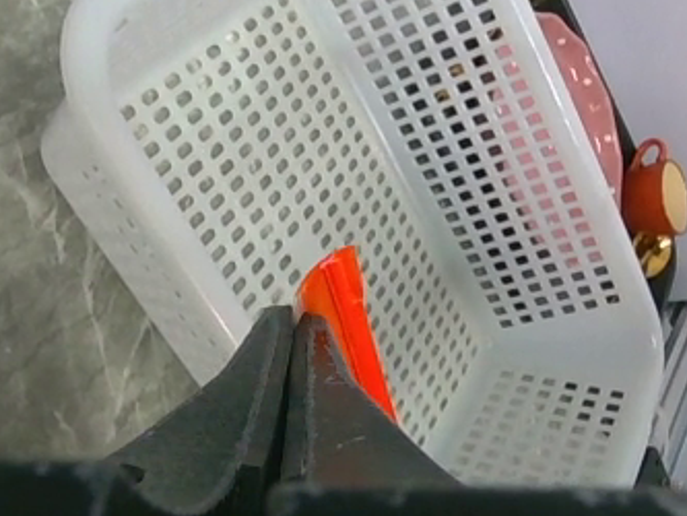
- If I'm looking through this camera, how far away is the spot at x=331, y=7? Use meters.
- Roughly 0.436 meters.
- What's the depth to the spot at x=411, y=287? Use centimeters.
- Roughly 48.0 centimeters.
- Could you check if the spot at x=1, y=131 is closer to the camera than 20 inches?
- Yes.
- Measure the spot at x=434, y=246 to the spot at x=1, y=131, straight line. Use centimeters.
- Roughly 27.0 centimeters.
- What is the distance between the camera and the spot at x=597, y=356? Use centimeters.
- Roughly 49.6 centimeters.
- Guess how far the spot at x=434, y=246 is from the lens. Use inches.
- Roughly 19.7 inches.
